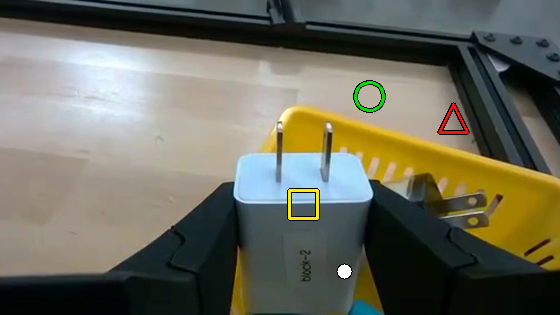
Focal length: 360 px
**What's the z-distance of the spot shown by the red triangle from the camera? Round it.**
24 centimeters

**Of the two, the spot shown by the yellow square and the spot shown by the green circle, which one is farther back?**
the spot shown by the green circle

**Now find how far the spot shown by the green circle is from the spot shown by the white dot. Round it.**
17 centimeters

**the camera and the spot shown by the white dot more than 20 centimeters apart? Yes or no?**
no

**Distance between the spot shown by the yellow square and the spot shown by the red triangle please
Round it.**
19 centimeters

